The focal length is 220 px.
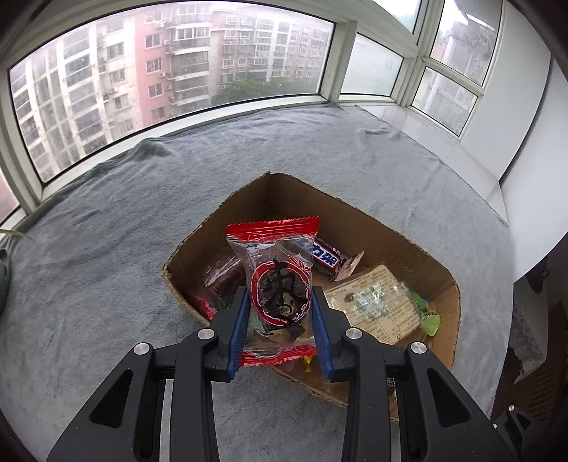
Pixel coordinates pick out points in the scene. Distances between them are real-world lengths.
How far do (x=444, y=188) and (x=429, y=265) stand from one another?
376mm

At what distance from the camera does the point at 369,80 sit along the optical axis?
758 mm

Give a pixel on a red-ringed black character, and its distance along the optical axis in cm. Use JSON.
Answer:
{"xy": [278, 284], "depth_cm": 10.5}

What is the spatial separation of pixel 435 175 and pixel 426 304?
1.415 feet

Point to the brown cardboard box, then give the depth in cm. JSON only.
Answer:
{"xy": [358, 213], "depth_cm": 22.3}

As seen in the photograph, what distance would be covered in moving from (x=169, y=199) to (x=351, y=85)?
2.779 ft

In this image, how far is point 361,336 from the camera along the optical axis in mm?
73

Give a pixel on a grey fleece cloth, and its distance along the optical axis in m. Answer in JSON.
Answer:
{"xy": [107, 249], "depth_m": 0.217}

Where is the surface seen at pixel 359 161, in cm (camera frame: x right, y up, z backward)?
(16.6, 15.5, -41.4)

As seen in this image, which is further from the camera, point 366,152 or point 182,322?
point 366,152

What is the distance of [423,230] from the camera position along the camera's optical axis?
1.038ft

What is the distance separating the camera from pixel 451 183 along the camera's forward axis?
1.514ft

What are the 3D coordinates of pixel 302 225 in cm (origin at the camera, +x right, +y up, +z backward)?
(1.3, 0.6, -12.5)

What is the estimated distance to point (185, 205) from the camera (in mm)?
279

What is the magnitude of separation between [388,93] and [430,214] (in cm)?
103.1

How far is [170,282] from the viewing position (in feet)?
0.486

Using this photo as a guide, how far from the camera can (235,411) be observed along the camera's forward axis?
0.471 feet

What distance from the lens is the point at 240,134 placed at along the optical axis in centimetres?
41.9

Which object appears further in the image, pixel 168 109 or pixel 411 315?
pixel 168 109

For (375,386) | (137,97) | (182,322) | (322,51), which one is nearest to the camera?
(375,386)
